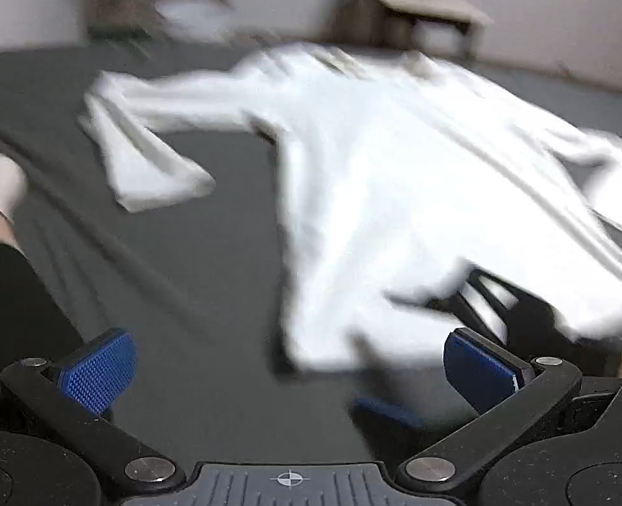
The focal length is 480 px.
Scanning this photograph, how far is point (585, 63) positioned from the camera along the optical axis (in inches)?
83.55

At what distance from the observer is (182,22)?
1.313 metres

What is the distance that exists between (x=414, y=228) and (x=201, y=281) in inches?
9.11

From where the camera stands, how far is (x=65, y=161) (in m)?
0.485

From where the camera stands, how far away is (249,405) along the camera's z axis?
357mm

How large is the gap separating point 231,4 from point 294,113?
1.317m

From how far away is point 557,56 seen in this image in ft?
6.763

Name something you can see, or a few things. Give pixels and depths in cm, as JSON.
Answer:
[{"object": "white long-sleeved shirt", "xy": [419, 183], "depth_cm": 57.0}, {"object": "dark grey mat", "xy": [195, 234], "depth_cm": 45.7}]

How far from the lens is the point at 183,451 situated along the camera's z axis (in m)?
0.317

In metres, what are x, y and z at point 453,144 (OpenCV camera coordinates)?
(0.203, -0.151, 0.652)

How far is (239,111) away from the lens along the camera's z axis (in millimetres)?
591

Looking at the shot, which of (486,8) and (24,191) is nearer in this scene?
(24,191)

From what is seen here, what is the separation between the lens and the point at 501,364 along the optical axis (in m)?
0.109

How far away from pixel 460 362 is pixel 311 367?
26.9 centimetres

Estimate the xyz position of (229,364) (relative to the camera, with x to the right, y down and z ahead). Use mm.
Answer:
(-65, 90, 376)

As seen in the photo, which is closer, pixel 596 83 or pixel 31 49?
pixel 31 49

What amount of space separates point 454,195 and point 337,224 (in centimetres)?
17.0

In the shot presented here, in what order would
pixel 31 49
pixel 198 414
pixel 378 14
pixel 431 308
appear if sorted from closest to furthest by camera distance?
pixel 198 414 < pixel 431 308 < pixel 31 49 < pixel 378 14
